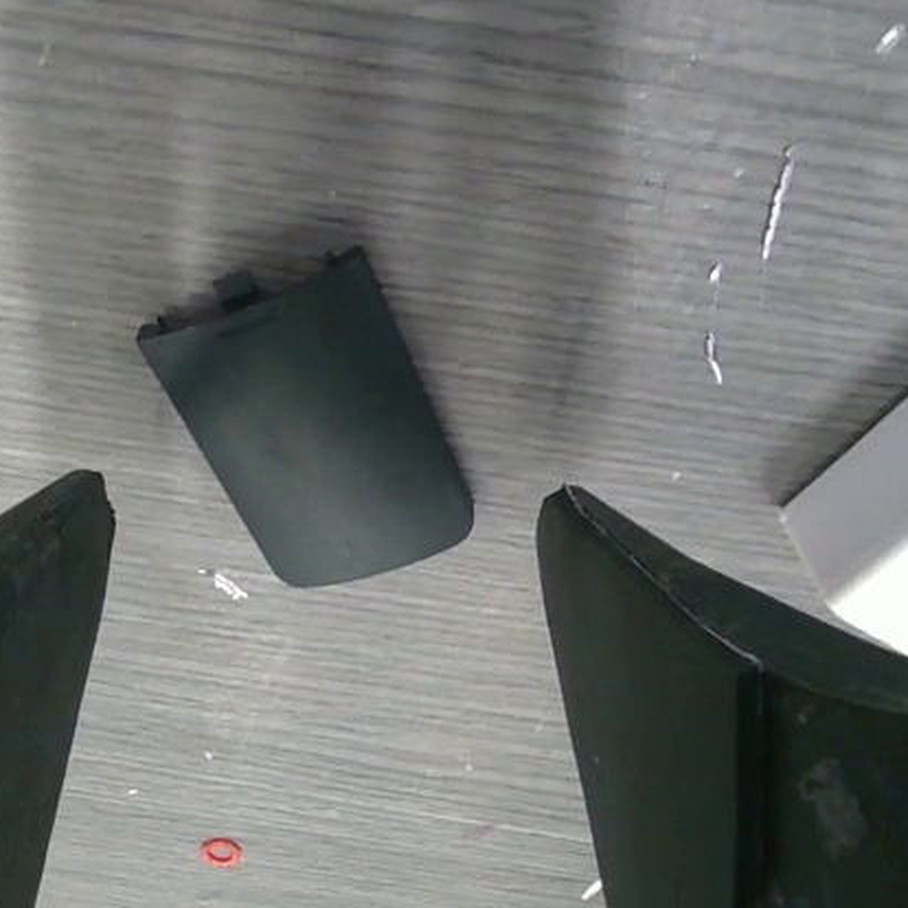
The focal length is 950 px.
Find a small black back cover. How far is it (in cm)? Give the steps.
Location: (286, 376)
Endpoints: (214, 467), (416, 378)
Span in the image = √((416 − 214)² + (467 − 378)²) = 221 px
Actual span ≈ 3.8 cm
Distance = focal length × actual span ÷ span in the image = 950 × 3.8 ÷ 221 = 16.3 cm
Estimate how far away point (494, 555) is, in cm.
17.3
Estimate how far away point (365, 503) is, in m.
0.16
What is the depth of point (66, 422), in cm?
16.3
